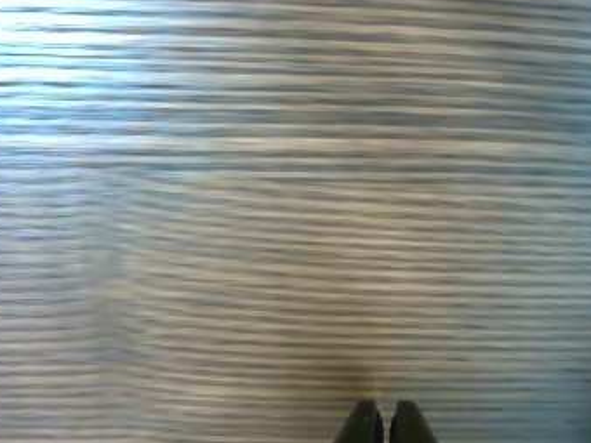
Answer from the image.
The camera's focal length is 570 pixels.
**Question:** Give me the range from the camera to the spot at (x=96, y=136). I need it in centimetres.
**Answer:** Close to 8.9 cm.

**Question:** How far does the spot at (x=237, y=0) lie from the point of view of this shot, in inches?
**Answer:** I'd say 3.2 in.

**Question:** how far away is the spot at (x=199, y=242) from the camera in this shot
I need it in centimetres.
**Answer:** Looks like 9.4 cm.

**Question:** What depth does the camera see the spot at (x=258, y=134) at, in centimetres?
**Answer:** Around 8.7 cm.

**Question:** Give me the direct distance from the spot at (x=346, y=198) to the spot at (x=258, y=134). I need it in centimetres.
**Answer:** I'd say 1.7 cm.

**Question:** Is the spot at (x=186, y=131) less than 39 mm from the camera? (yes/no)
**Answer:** No

